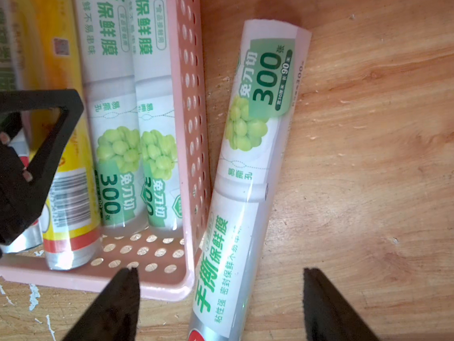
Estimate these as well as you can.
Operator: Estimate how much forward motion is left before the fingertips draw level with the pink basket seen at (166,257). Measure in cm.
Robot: 8 cm
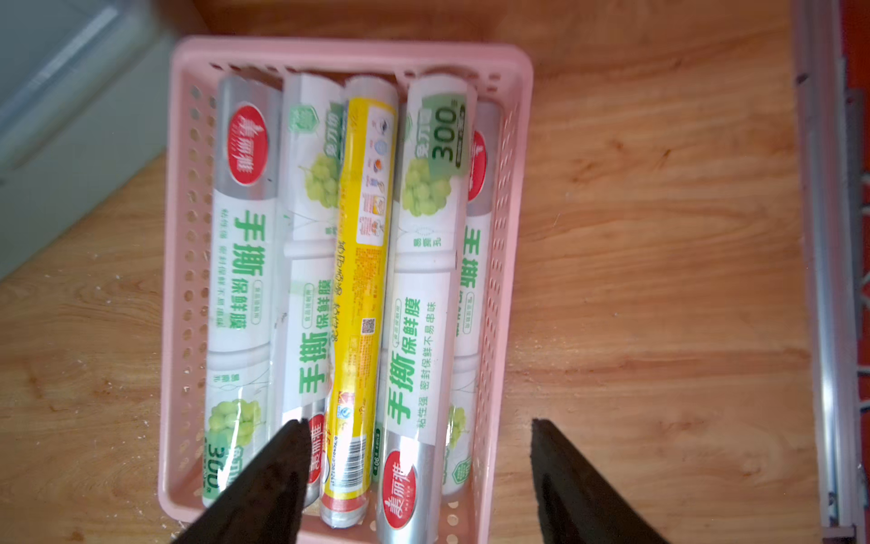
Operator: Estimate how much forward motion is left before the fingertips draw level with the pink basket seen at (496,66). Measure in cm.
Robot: 17 cm
